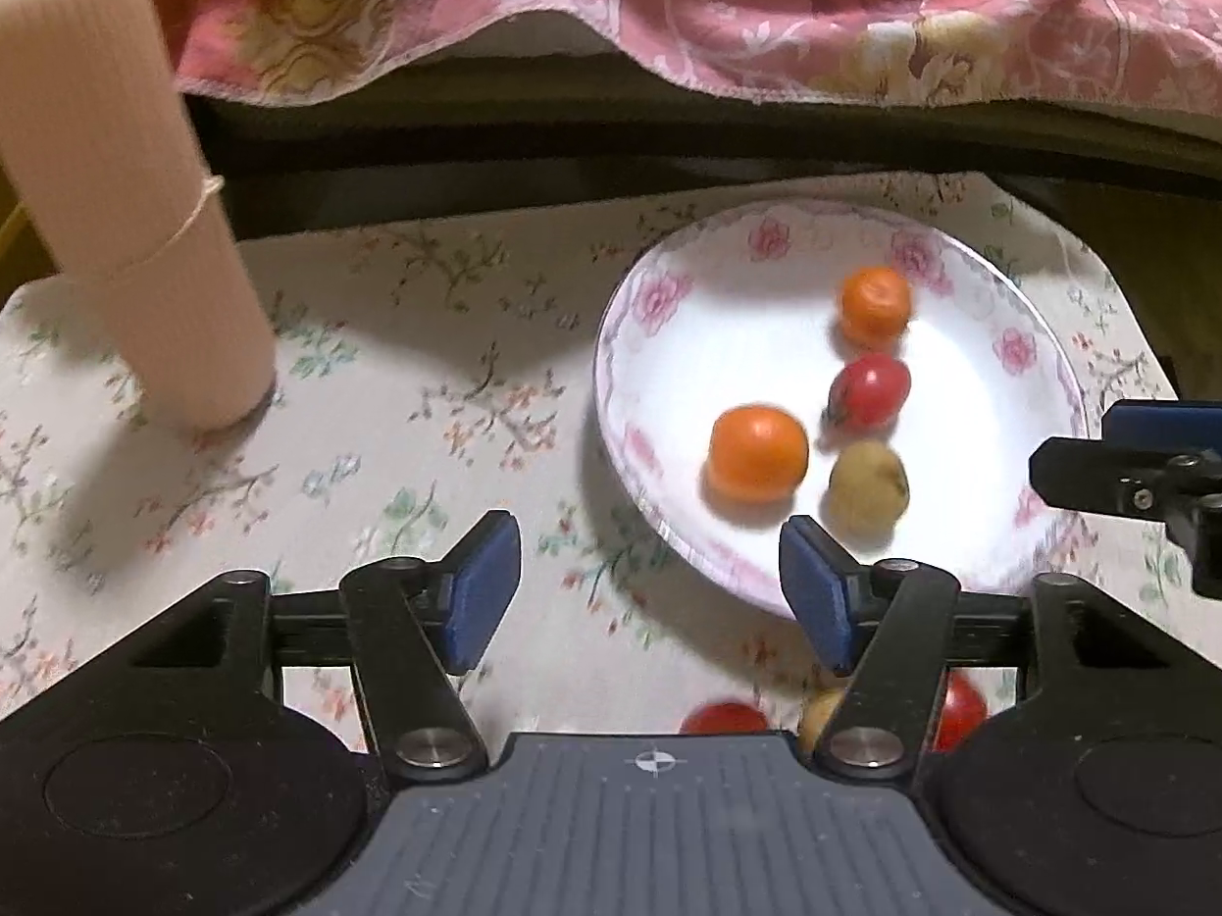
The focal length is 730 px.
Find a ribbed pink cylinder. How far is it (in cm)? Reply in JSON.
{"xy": [108, 190], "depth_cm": 15.4}
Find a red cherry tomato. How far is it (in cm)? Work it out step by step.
Position in the image: (870, 391)
Edge pixels: (850, 429), (887, 354)
Size in pixels = √((887 − 850)² + (429 − 354)²) = 84 px
True size ≈ 2.9 cm
Distance = focal length × true size ÷ size in pixels = 730 × 2.9 ÷ 84 = 25.2 cm
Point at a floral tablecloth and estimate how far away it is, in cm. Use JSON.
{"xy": [363, 386], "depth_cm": 26.4}
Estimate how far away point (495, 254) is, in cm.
29.8
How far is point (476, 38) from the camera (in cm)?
25.5
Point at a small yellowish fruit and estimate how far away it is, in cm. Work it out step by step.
Position in the image: (868, 482)
Edge pixels: (868, 439), (868, 534)
Size in pixels = 534 − 439 = 95 px
True size ≈ 3.0 cm
Distance = focal length × true size ÷ size in pixels = 730 × 3.0 ÷ 95 = 23.1 cm
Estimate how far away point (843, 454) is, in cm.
22.6
